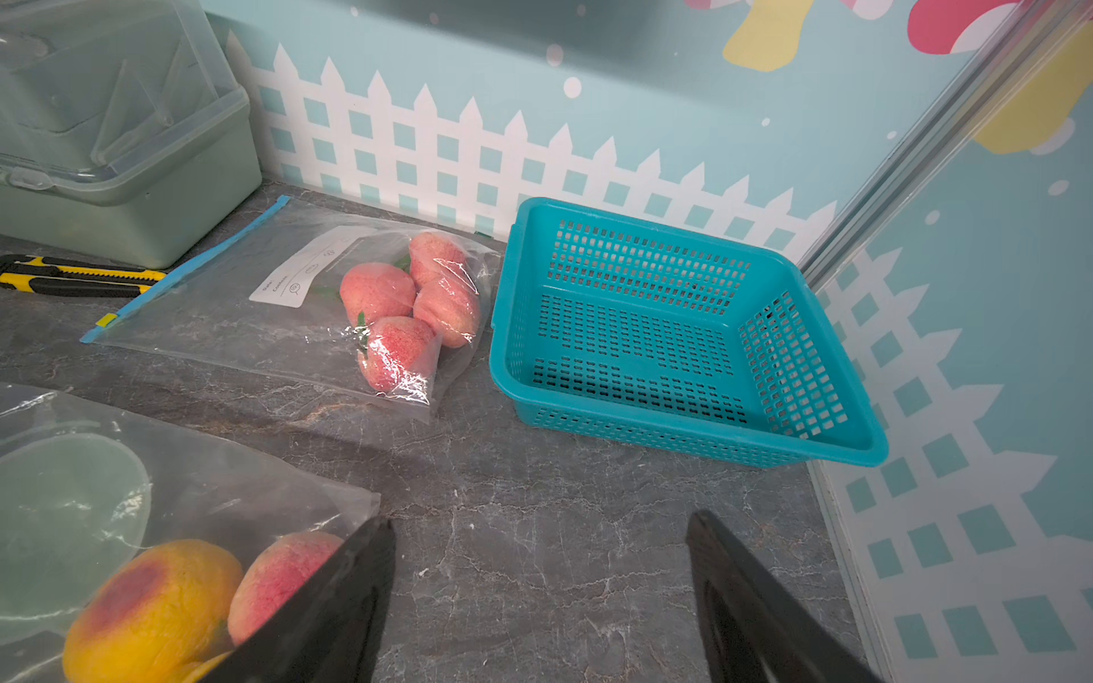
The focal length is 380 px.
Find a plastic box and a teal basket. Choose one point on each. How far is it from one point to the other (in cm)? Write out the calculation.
Plastic box: pixel (127, 145), depth ≈ 34.8 cm
Teal basket: pixel (666, 340), depth ≈ 50.8 cm
Gap across the image ≈ 57.0 cm
Depth gap = 50.8 - 34.8 = 16.0 cm
Straight-line distance = √(gap across the image² + depth gap²) = √(57.0² + 16.0²) = 59.2 cm
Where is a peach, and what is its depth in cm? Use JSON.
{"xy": [294, 558], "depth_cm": 24.2}
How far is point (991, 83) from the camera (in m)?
0.38
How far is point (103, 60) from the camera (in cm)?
32.3
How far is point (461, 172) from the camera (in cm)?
55.5
